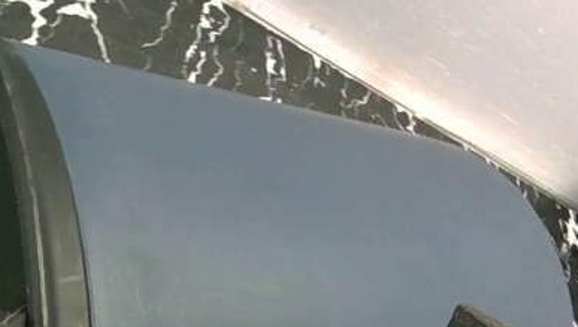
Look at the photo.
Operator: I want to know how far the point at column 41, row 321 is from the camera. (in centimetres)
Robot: 12.0 centimetres
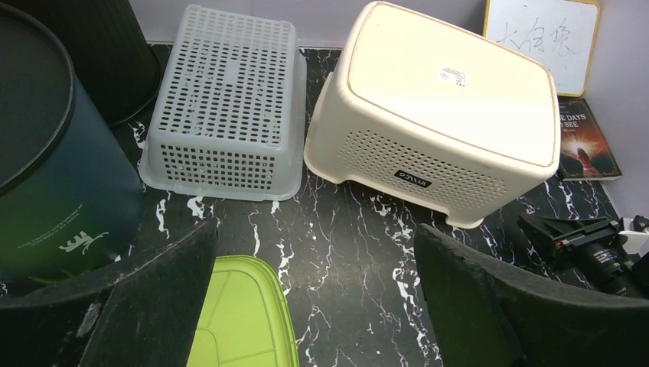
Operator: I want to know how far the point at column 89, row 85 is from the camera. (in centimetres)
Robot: 47.2 centimetres
